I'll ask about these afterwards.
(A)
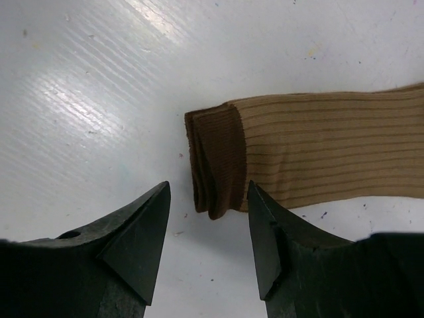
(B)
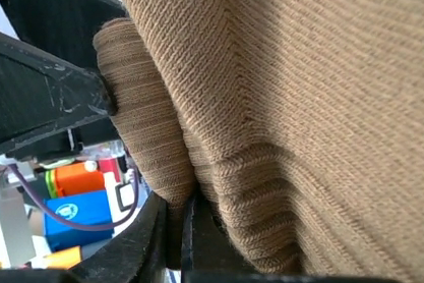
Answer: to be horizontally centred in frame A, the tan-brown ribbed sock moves left.
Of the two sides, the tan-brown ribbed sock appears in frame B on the left.
